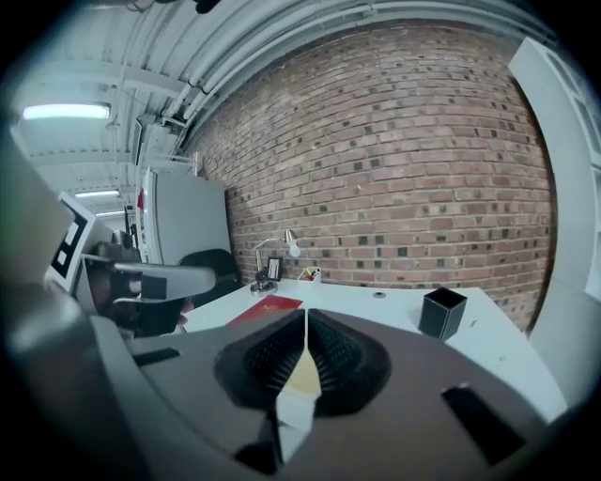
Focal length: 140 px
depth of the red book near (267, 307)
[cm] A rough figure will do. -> 47 centimeters
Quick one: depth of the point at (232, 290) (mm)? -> 923 millimeters
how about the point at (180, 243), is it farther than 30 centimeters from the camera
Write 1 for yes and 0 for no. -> 1
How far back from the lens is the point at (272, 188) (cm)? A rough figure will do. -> 83 centimeters
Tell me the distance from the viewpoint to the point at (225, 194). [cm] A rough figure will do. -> 107 centimeters
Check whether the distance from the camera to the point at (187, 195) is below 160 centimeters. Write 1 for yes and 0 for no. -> 1
